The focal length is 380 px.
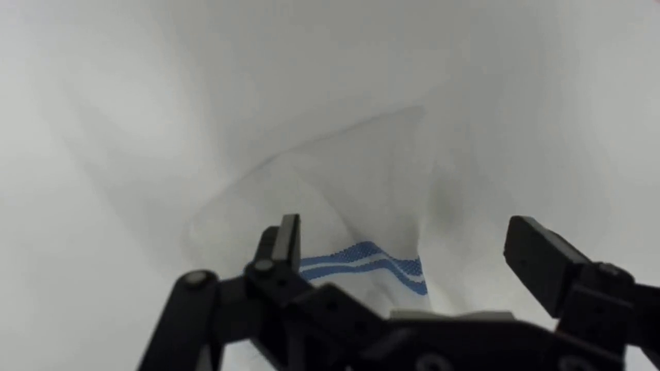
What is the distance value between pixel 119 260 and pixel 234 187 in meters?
0.09

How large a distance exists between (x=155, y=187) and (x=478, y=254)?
21.8 cm

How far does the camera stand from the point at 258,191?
237mm

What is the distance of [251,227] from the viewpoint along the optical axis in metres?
0.24

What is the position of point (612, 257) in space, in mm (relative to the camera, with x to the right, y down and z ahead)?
(201, 50, 271)

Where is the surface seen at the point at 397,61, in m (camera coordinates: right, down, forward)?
(0.038, -0.073, 0.221)

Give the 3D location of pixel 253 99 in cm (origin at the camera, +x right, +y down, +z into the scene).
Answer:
(-4.6, -5.1, 22.1)

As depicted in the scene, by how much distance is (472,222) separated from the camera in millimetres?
257

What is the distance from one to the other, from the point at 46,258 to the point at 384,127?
0.754 feet

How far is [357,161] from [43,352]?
0.842 feet

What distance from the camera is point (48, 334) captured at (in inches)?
10.27

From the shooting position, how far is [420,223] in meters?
0.26

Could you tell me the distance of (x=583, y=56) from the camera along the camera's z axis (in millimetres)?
223

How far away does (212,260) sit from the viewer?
9.78 inches

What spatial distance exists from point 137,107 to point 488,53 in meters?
0.21

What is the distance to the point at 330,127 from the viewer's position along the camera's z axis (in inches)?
9.07

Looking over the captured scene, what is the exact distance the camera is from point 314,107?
0.742ft

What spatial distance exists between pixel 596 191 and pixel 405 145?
0.14 metres
